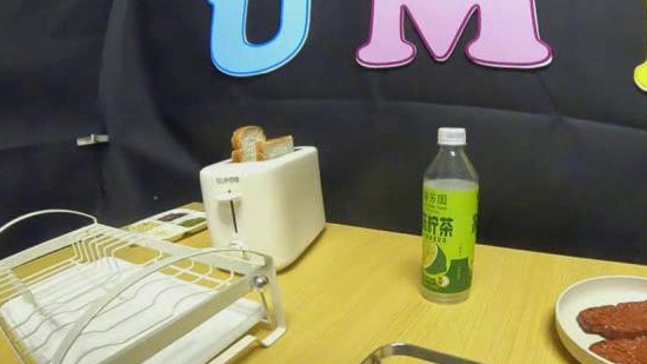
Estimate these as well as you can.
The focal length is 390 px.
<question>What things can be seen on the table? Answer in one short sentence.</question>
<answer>The table holds a toaster with bread in it, a bottle, a wire rack, a dish of reddish-brown food, a small tray behind the toaster and part of a metal object.</answer>
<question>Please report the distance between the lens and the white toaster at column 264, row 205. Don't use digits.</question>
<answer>Four hundred sixty-nine millimetres</answer>
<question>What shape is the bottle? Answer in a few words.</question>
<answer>A tall cylinder with a narrower neck</answer>
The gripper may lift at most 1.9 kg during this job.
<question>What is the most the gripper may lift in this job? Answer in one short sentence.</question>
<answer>The gripper may lift at most 1.9 kg.</answer>
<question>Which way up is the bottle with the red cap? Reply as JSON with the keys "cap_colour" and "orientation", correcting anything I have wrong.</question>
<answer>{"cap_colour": "white, not red", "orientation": "upright"}</answer>
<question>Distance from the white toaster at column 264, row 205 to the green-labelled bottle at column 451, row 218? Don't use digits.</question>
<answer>Two hundred twenty-six millimetres</answer>
